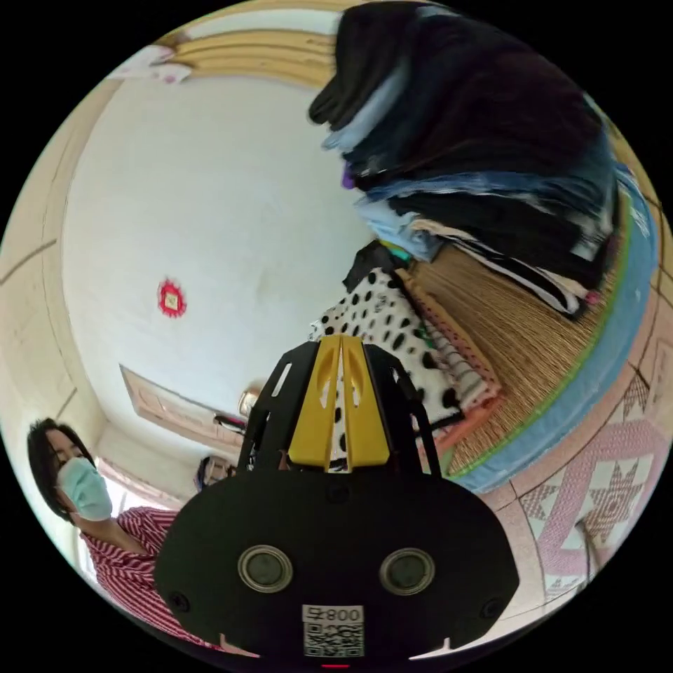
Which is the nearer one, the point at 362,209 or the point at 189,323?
the point at 362,209

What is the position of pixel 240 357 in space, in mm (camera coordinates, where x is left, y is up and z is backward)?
(780, -122, -1433)

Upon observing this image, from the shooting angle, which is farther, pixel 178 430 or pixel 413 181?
pixel 178 430

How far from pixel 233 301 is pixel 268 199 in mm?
681

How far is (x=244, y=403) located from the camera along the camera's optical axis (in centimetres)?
158.9

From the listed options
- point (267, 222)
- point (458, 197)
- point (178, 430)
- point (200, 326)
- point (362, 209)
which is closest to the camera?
point (458, 197)

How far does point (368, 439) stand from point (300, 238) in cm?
121.2

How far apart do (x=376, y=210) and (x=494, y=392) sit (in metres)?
0.712

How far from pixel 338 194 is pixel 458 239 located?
0.885 meters

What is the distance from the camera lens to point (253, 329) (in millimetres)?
1321

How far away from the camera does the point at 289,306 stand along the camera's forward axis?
1.279m

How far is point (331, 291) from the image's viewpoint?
1.273 m

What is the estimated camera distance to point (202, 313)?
1.197 m

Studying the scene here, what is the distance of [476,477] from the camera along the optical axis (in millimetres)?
305

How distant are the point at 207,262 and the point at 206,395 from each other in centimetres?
125.7

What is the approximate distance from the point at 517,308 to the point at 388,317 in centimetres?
31.0

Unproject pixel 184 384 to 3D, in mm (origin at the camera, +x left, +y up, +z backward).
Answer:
(1496, -403, -1522)

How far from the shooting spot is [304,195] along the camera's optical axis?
0.931 m

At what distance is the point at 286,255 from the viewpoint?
1.104 metres

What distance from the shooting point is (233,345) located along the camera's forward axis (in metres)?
1.366

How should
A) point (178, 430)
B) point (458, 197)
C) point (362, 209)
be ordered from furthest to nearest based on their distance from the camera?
point (178, 430), point (362, 209), point (458, 197)

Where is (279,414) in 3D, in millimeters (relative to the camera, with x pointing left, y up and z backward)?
(24, -28, -72)

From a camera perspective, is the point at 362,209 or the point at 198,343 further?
the point at 198,343
